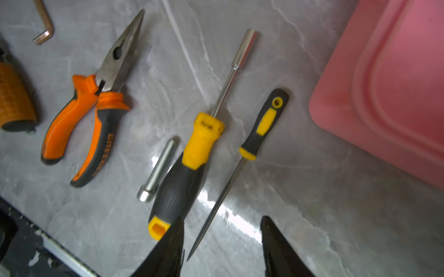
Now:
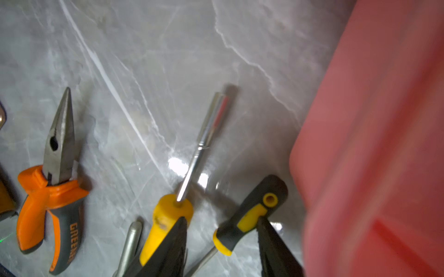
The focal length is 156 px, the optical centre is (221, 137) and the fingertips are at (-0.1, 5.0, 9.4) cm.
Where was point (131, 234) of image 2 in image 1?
[170, 144]
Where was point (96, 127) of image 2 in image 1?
[150, 52]
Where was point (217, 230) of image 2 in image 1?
[243, 143]
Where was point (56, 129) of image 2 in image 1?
[124, 40]
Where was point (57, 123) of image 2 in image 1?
[126, 35]
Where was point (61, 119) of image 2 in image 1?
[131, 32]
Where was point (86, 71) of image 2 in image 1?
[153, 5]
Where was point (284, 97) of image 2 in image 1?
[309, 49]
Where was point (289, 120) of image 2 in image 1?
[310, 65]
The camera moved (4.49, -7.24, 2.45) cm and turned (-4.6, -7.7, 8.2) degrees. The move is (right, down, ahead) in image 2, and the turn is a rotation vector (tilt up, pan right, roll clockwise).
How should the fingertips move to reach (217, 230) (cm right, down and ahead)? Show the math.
Same point in image 1: (243, 143)
Lens distortion: small
Without the rotation = (243, 143) rotated by (4.6, 7.7, -8.2) degrees = (265, 126)
Disparity in y = 126 - 230 = -104 px
Pixels from centre = 126 - 137 = -11 px
Depth = (focal length * move down - pixels from centre * move ahead) / disparity = (156 * (-7.24) - (-11) * 2.45) / (-104) = (-1129.44 - (-26.95)) / (-104) = -1102.49 / (-104) = 10.6 cm
Right of the camera ≈ -0.3 cm
Down from the camera ≈ 5.9 cm
From the fingertips = (right, down, depth) - fingertips = (-0.3, 5.9, 10.6) - (-0.1, 5.0, 9.4) = (-0.2, 0.9, 1.2) cm
Would closing now pinch that exact spot? maybe
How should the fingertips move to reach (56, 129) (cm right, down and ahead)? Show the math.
Same point in image 1: (124, 40)
Lens distortion: small
Without the rotation = (124, 40) rotated by (4.6, 7.7, -8.2) degrees = (134, 44)
Disparity in y = 44 - 129 = -85 px
Pixels from centre = 44 - 137 = -93 px
Depth = (focal length * move down - pixels from centre * move ahead) / disparity = (156 * (-7.24) - (-93) * 2.45) / (-85) = (-1129.44 - (-227.85)) / (-85) = -901.59 / (-85) = 10.6 cm
Right of the camera = (x - centre x) * depth / focal length = (56 - 221) * 10.6 / 156 = -11.2 cm
Down from the camera = (y - centre y) * depth / focal length = (129 - 137) * 10.6 / 156 = -0.5 cm
From the fingertips = (right, down, depth) - fingertips = (-11.2, -0.5, 10.6) - (-0.1, 5.0, 9.4) = (-11.1, -5.5, 1.2) cm
Would closing now pinch that exact spot? no
